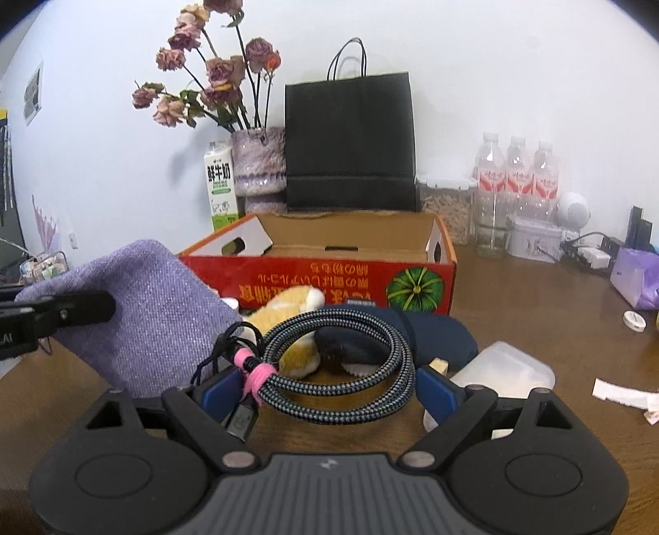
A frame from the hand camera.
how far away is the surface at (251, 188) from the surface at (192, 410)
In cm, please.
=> Close to 61.6cm.
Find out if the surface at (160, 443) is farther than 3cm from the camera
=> yes
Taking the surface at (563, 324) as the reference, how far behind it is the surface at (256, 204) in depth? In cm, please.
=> Depth difference is 35.3cm.
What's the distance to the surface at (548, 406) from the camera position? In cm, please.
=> Estimated at 7.2cm.
